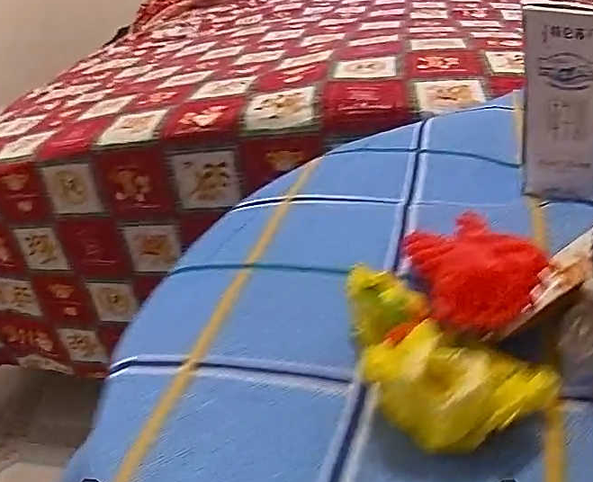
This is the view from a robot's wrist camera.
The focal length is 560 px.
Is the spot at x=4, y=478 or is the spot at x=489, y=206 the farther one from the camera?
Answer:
The spot at x=4, y=478
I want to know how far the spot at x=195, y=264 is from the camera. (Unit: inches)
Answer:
12.7 in
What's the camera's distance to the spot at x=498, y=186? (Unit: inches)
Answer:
14.6 in
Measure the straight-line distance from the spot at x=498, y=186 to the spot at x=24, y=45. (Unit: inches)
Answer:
101.9 in
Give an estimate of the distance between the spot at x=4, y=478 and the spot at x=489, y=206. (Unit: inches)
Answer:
42.2 in
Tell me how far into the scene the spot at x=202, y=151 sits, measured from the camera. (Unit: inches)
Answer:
25.8 in
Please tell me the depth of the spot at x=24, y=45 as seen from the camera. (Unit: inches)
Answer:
91.4 in
